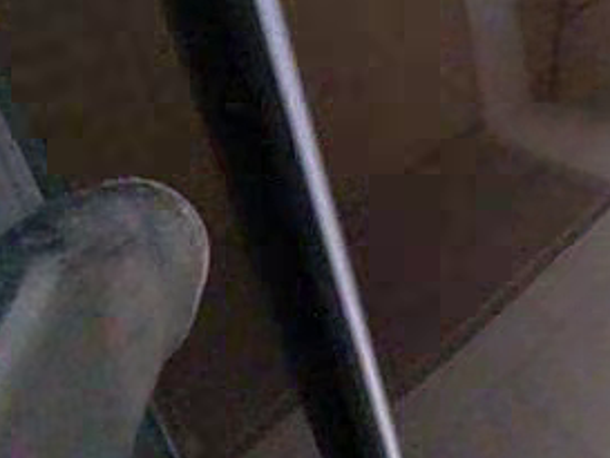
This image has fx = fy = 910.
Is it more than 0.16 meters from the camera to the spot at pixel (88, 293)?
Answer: Nope.
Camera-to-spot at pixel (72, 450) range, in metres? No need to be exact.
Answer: Approximately 0.08 meters.
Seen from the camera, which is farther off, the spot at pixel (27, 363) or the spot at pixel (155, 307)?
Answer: The spot at pixel (155, 307).
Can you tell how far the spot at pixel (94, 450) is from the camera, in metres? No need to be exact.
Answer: Approximately 0.08 meters.
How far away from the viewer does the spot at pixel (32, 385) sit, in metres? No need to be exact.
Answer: Approximately 0.07 meters.
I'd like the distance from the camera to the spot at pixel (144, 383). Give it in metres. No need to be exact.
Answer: Approximately 0.09 meters.
